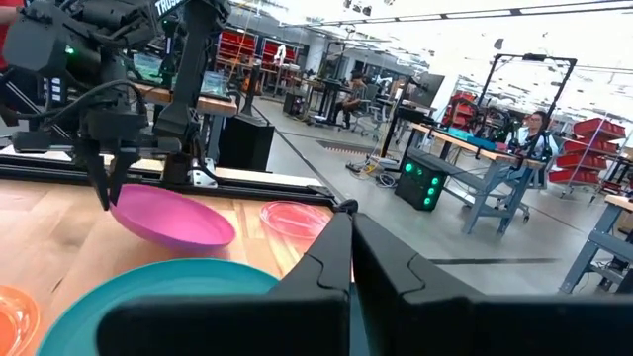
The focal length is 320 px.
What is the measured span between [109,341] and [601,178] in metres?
6.27

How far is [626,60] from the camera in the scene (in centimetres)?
407.8

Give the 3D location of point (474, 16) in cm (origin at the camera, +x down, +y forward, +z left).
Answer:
(-228.7, 452.7, -228.3)

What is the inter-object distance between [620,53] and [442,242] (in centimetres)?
382.8

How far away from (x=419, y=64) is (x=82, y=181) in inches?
204.89

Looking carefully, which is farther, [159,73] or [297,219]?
[159,73]

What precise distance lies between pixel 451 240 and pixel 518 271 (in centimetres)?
55.0

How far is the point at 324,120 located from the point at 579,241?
3664mm

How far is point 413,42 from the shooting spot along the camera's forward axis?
198.18 inches

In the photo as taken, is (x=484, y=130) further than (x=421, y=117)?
No

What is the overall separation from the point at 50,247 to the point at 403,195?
334.8cm

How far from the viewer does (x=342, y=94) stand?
5.18 metres

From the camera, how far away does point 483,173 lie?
320.6cm

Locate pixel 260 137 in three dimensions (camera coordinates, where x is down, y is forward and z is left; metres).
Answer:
(-0.313, 2.627, 0.446)

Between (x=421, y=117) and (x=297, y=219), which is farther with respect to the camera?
(x=421, y=117)

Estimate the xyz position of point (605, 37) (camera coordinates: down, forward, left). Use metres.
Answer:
(-1.787, 4.071, -3.746)

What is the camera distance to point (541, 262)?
2823mm

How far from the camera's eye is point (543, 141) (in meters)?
3.21

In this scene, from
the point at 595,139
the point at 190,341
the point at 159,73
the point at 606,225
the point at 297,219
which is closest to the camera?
the point at 190,341

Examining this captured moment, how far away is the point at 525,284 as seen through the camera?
2.39 meters

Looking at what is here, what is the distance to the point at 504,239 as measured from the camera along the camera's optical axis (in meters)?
3.13

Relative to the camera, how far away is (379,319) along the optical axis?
2.82 inches

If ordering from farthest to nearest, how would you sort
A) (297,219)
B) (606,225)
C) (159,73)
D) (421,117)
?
(421,117)
(606,225)
(159,73)
(297,219)
